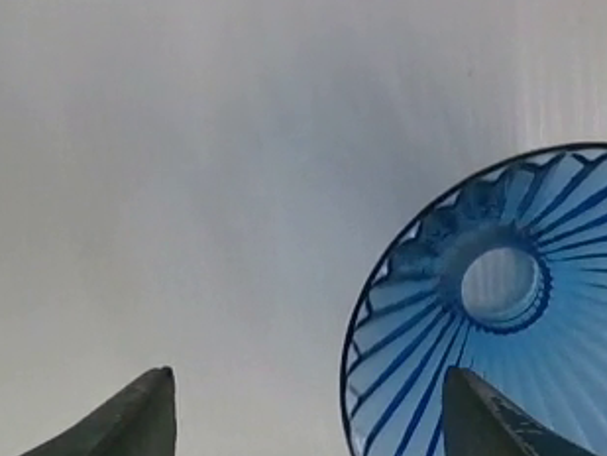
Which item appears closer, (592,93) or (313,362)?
(592,93)

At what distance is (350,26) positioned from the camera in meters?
0.22

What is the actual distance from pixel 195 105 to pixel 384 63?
0.181 feet

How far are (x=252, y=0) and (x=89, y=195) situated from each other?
75 millimetres

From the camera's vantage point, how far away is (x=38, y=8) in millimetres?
224

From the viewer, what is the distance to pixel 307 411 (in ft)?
0.79

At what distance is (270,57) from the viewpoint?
0.727 feet

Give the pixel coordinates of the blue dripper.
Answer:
(606, 339)

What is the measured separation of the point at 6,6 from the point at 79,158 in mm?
46

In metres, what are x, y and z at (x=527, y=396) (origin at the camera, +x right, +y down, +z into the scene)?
(0.063, 0.047, 0.210)

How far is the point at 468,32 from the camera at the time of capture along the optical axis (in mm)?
216

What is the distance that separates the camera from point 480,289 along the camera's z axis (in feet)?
0.75

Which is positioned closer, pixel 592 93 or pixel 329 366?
pixel 592 93

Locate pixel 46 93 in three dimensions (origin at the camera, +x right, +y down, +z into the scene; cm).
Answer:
(-7.5, -3.9, 22.8)

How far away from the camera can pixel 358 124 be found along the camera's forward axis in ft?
0.73

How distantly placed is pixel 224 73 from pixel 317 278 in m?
0.07

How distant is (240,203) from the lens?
0.756 feet
